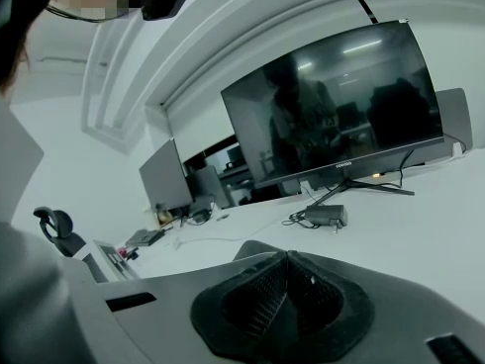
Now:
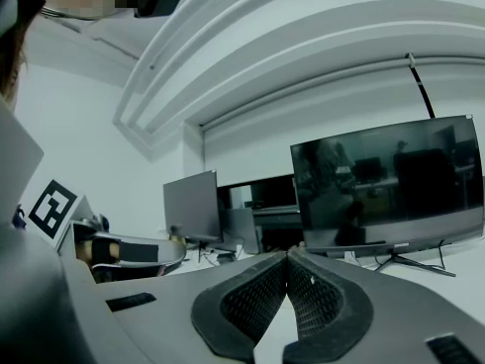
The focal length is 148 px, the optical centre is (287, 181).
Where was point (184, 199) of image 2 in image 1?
[157, 174]
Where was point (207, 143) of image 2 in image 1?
[171, 119]
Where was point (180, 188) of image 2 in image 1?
[152, 166]
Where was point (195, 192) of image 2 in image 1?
[164, 164]
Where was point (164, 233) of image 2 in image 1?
[150, 213]
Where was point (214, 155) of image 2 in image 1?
[180, 129]
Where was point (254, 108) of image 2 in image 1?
[206, 71]
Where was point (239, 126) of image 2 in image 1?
[195, 93]
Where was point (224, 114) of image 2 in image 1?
[180, 86]
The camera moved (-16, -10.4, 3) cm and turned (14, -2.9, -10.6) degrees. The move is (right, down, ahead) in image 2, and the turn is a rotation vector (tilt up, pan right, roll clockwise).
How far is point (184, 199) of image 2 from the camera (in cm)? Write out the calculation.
Same point in image 1: (157, 174)
Lens distortion: too large to triangulate
Estimated depth ≈ 77.3 cm
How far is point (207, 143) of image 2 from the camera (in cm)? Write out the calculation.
Same point in image 1: (171, 119)
Lens distortion: too large to triangulate
Estimated depth ≈ 123.1 cm
